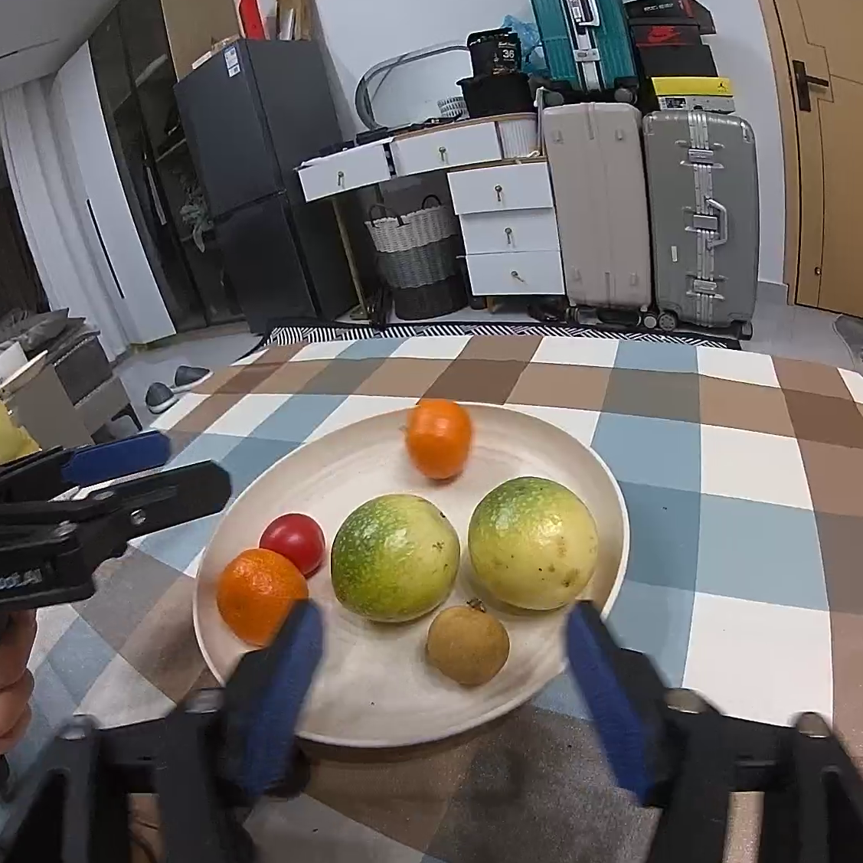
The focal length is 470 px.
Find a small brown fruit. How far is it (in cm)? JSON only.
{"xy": [469, 646], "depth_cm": 16.5}
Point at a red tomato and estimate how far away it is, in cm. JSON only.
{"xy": [292, 543], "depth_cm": 22.0}
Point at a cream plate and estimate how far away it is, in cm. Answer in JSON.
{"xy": [377, 692], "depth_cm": 18.5}
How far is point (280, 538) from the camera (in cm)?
21.9
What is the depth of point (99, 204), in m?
2.231
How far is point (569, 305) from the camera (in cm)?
165.7
